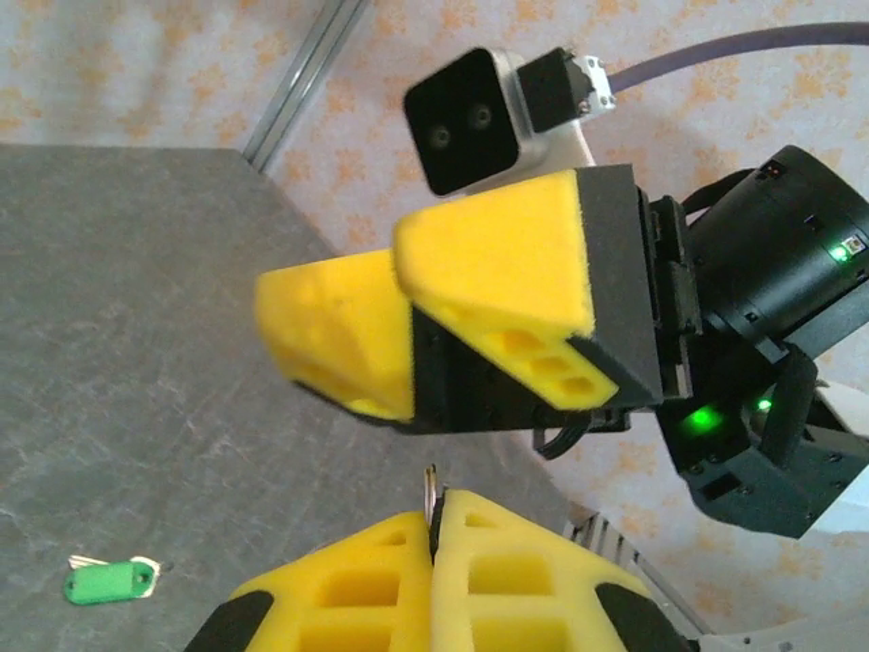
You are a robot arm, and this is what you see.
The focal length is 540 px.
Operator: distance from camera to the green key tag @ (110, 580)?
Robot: 33 cm.
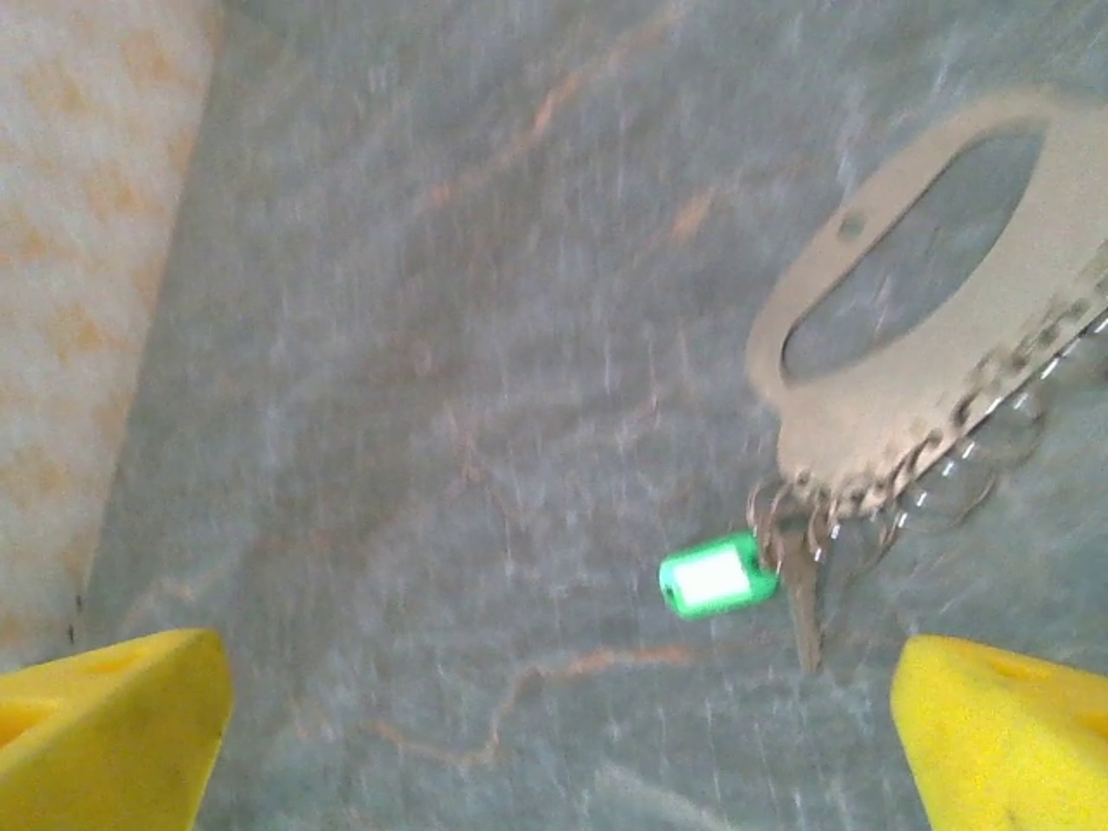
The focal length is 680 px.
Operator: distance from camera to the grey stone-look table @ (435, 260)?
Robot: 37 cm.
